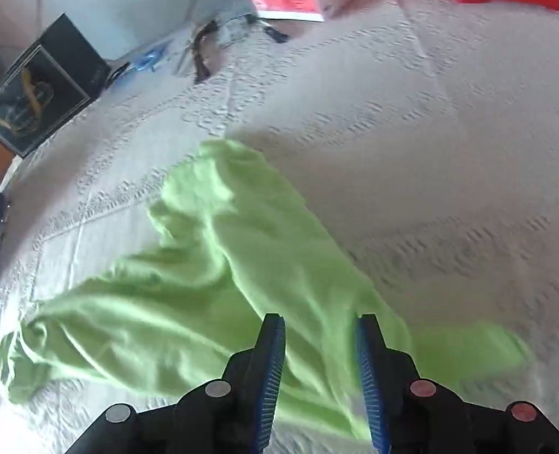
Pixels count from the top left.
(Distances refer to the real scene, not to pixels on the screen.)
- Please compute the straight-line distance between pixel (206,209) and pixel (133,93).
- 0.342 m
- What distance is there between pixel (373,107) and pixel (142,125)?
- 0.306 m
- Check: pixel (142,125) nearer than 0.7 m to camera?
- Yes
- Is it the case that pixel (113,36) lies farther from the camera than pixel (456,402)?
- Yes
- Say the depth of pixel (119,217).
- 0.350 m
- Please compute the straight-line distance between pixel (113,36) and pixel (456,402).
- 0.947 m
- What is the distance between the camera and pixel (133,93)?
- 0.486 m
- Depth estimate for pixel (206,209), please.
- 0.278 m
